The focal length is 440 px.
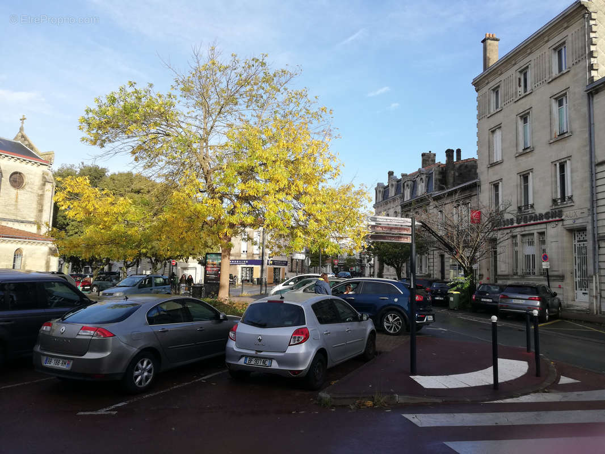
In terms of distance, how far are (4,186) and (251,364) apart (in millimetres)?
48405

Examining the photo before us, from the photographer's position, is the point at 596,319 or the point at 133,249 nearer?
the point at 133,249

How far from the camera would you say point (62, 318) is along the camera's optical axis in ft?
22.8

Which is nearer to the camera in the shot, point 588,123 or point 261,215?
point 261,215

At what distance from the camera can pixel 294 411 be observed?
6012 millimetres

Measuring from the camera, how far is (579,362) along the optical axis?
32.2 ft

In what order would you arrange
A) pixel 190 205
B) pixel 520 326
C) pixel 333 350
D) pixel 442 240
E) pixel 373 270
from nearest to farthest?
pixel 333 350 < pixel 190 205 < pixel 520 326 < pixel 442 240 < pixel 373 270

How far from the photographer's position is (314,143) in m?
15.6

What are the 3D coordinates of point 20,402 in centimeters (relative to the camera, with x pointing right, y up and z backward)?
(-393, -244, -611)

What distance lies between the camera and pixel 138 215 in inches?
625

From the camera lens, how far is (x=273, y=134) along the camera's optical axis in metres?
15.5

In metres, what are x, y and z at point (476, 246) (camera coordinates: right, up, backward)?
(10.10, -1.10, -25.50)

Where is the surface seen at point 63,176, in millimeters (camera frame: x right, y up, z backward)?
(-25504, 5415, -46844)

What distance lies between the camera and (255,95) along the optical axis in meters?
17.1

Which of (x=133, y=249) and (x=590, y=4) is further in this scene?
(x=590, y=4)

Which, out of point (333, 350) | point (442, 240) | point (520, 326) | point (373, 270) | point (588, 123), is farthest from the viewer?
point (373, 270)

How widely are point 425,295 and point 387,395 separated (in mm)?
7420

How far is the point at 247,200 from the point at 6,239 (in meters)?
30.4

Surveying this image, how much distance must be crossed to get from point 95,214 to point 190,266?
3551 centimetres

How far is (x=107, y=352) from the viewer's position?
245 inches

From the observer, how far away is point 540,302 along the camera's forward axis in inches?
713

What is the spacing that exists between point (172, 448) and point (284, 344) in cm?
249

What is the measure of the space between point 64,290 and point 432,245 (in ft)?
81.1
